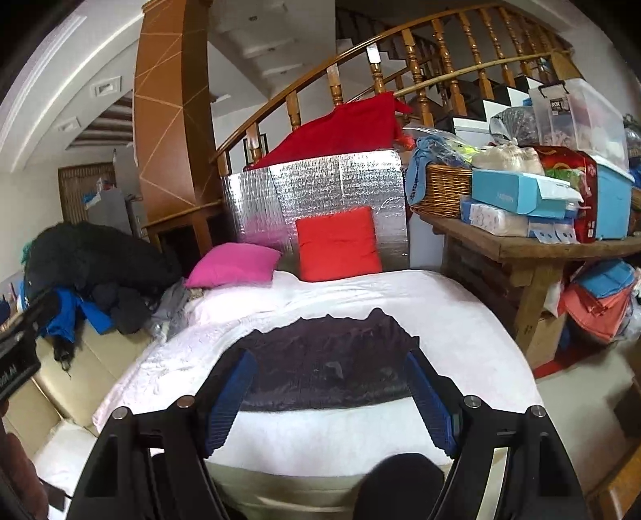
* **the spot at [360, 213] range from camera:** 1.28 m
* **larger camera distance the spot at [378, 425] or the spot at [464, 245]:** the spot at [464, 245]
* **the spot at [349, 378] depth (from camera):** 0.47 m
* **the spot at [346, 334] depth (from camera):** 0.63 m
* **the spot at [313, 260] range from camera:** 1.21 m
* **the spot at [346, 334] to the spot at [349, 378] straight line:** 0.17 m
